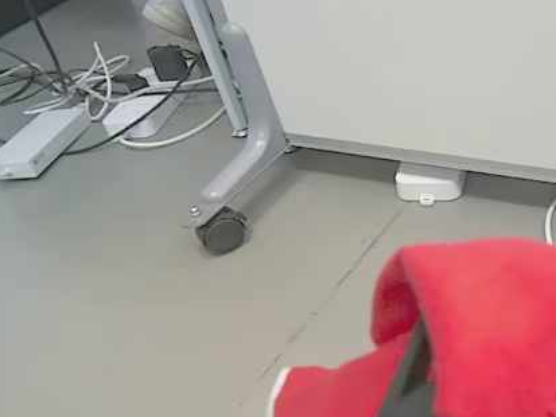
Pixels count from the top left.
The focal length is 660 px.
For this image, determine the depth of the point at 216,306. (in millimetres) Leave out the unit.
867

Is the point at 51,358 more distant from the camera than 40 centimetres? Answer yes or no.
Yes

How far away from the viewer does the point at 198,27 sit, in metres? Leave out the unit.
1.126

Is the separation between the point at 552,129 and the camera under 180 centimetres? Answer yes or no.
Yes

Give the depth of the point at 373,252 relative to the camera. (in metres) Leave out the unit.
0.850

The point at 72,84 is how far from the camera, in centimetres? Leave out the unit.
152.2

